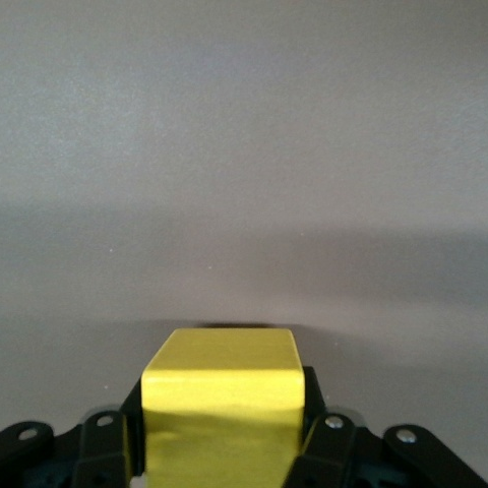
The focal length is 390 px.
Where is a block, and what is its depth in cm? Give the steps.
Pixel: (223, 388)
Edge pixels: (143, 408), (303, 408)
Span in pixels = 303 - 143 = 160 px
Real span ~ 5.0 cm
Depth = focal length * real span / span in pixels = 390 * 5.0 / 160 = 12.2 cm
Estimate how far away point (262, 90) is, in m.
0.16
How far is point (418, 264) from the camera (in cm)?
16.9
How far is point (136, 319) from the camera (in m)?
0.18
